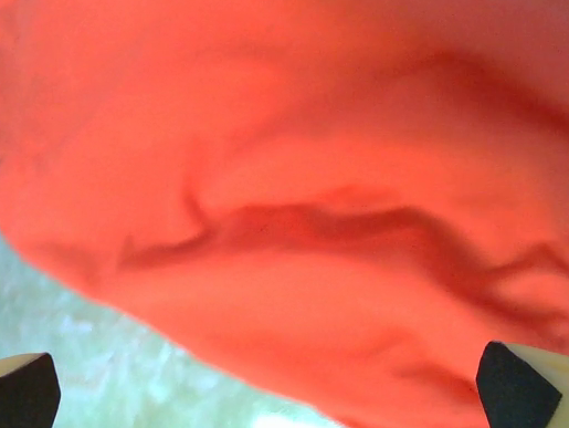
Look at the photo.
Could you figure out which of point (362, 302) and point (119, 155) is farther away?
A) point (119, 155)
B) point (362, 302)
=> A
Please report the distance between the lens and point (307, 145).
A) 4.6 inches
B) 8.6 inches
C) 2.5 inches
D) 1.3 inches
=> B
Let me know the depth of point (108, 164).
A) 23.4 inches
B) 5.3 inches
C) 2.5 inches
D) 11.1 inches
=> D
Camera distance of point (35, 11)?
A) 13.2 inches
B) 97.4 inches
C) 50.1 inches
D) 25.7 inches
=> A
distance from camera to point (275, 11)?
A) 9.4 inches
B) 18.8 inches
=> A
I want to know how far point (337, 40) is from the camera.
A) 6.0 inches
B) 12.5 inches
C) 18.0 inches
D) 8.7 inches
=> D
